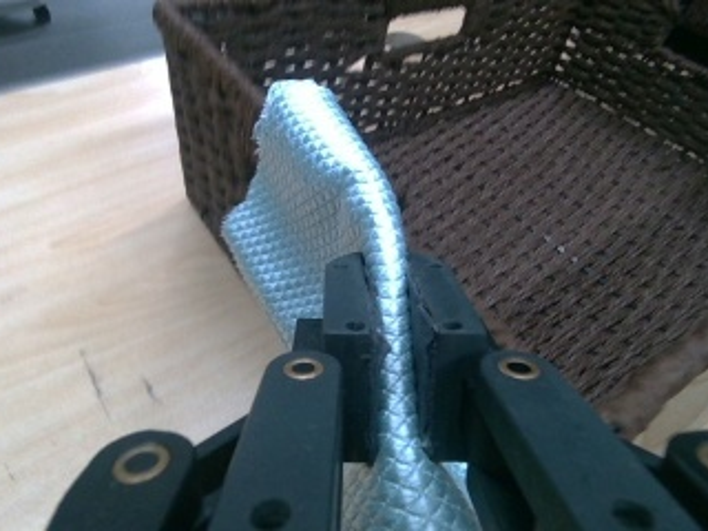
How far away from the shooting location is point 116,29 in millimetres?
1576

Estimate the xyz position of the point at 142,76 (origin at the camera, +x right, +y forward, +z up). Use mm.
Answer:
(-183, 406, 164)

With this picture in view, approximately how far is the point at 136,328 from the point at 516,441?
234 mm

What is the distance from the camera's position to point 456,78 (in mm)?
390

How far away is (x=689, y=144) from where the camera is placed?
15.78 inches

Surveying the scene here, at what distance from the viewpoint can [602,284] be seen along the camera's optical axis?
1.007 ft

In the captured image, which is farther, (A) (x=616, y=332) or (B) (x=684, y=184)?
(B) (x=684, y=184)

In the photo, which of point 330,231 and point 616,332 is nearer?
point 330,231

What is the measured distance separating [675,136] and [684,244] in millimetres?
121

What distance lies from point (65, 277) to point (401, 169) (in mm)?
230

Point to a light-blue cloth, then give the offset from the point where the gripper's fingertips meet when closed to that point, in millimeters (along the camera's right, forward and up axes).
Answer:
[330, 209], offset (-11, 9, 22)

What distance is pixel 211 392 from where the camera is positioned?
0.233 metres

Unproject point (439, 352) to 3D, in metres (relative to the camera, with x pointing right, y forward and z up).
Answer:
(0.014, 0.078, -0.014)

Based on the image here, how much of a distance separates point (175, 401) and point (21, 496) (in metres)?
0.070

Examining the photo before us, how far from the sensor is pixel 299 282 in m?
0.148

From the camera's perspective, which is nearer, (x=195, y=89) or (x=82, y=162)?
(x=195, y=89)

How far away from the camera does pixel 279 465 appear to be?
0.054 meters

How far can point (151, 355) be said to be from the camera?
241 mm
